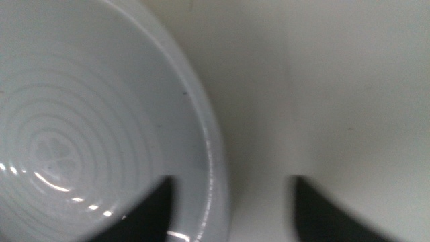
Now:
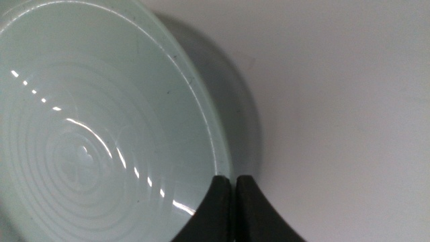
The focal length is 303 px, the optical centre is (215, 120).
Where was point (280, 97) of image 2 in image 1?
[244, 59]
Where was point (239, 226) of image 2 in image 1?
on the gripper
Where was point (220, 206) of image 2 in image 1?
on the gripper
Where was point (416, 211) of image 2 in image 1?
out of view
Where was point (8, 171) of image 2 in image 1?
out of view
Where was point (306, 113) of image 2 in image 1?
[292, 77]
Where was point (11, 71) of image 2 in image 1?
out of view
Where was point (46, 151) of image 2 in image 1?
out of view
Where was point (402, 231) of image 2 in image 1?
out of view
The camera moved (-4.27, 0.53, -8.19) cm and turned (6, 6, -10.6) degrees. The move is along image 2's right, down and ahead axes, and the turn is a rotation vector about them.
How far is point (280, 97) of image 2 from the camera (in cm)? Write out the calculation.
Same point in image 1: (244, 59)
Lens distortion: small
With the camera's turn undone = (244, 59) rotated by (-6, -6, 10.6) degrees = (220, 95)
Shift in x = 220 - 280 = -60 px
Pixels from centre = 220 - 215 = 5 px
Depth = (focal length * move right - pixels from centre * move ahead) / shift = (303 * (-4.27) - 5 * (-8.19)) / (-60) = (-1293.81 - (-40.95)) / (-60) = -1252.86 / (-60) = 20.9 cm
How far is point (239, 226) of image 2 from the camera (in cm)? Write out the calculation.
Same point in image 1: it moves with the camera, so can't triangulate
Depth: about 10.2 cm
